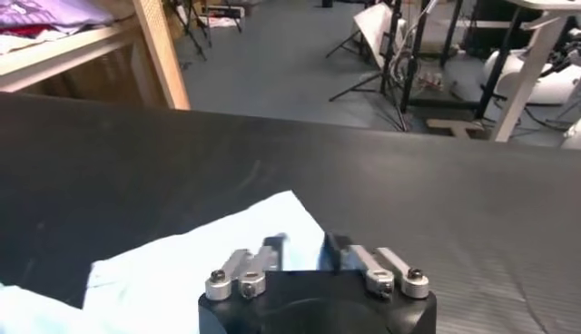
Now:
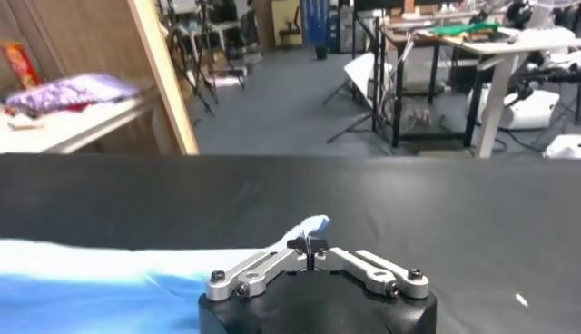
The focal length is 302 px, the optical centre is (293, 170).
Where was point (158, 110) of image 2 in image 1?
[139, 46]
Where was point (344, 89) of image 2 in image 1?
[350, 43]
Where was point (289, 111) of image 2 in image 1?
[289, 62]
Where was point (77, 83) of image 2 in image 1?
out of view
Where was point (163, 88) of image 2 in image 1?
[145, 19]
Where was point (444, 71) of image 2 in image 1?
[460, 31]
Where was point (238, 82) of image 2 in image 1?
[234, 23]
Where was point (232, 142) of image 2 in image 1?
[226, 91]
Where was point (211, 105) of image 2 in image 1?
[204, 48]
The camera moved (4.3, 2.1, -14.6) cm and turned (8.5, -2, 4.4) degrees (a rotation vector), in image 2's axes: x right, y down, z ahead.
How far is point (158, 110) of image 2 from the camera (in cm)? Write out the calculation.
In image 1: (139, 46)
Lens distortion: small
With the camera's turn undone = (139, 46) rotated by (-8.5, 2, -4.4) degrees = (152, 108)
Parallax in x = 152 - 158 = -6 px, too small to triangulate
Estimated depth ≈ 115.4 cm
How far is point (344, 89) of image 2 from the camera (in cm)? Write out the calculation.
In image 1: (350, 43)
Lens distortion: small
With the camera's turn undone = (350, 43) rotated by (-8.5, 2, -4.4) degrees = (350, 88)
Parallax in x = 350 - 344 = 6 px, too small to triangulate
Estimated depth ≈ 356.4 cm
